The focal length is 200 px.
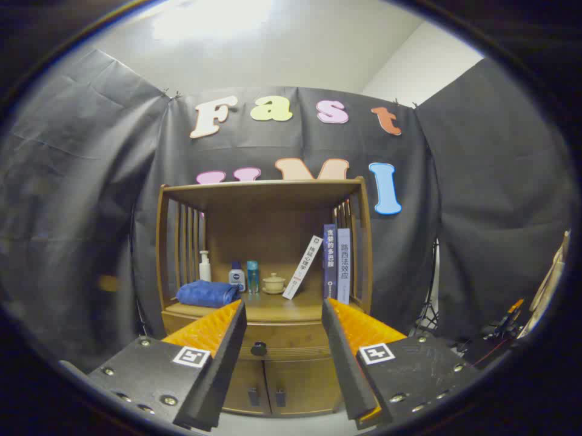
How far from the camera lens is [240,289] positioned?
0.677 meters

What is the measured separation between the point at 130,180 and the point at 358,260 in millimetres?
1046

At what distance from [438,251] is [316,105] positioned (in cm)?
126.5

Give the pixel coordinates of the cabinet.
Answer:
(262,387)

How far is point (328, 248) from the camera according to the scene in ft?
1.865

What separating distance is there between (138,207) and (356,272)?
3.199 feet

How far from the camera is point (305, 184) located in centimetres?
50.1

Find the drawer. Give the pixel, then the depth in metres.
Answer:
[280, 338], 0.394 metres

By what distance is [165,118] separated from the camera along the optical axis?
3.010ft

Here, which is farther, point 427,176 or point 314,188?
point 427,176

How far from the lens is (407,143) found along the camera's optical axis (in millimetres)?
1015

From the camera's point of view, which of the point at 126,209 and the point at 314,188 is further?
the point at 126,209

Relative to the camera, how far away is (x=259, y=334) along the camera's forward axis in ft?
1.296

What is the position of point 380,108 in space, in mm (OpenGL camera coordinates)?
(617, 876, -1064)

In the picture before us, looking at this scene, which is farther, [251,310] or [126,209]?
[126,209]

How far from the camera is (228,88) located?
3.384ft

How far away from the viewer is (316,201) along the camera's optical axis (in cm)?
67.3

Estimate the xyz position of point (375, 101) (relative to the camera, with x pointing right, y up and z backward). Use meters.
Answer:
(0.601, 0.954, -1.077)

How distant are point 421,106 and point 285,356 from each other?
1784 millimetres
